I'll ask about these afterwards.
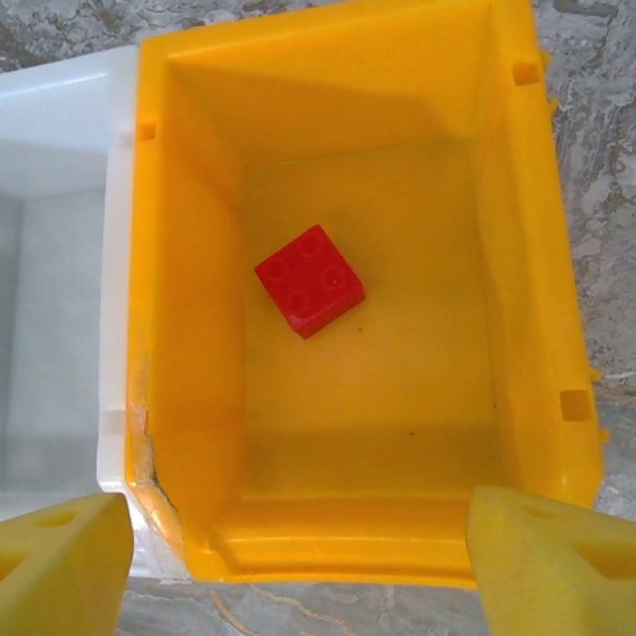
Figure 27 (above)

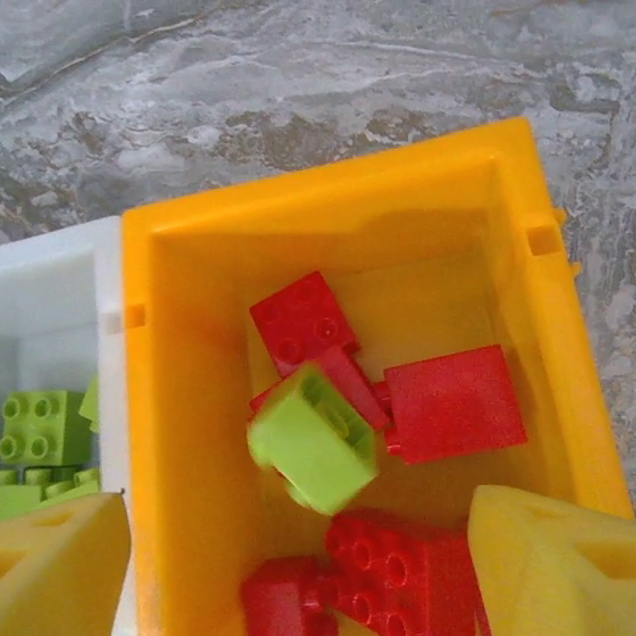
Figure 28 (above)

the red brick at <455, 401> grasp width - 0.038 m
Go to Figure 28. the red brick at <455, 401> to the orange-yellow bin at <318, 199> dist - 0.077 m
